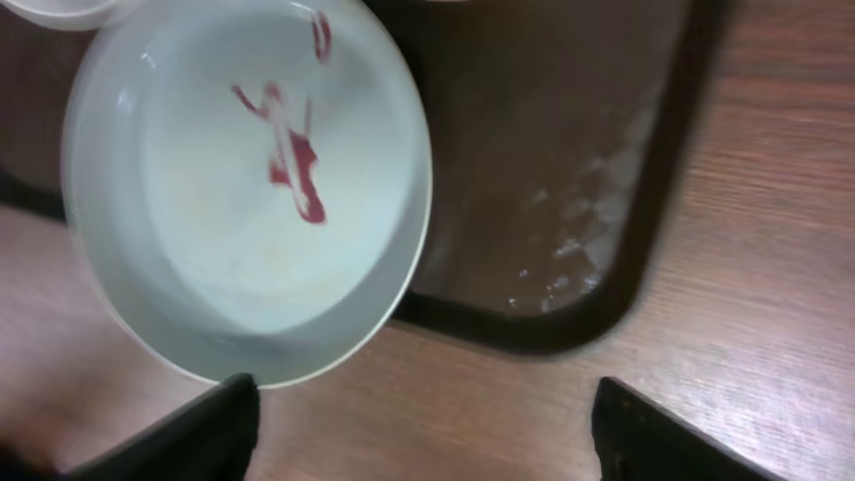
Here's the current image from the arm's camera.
Image up/down needed from the gripper's centerline for the brown tray at (575, 175)	up
forward reach from fingertips to the brown tray at (575, 175)	10.3 cm
left/right shift for the brown tray at (575, 175)	6.2 cm right
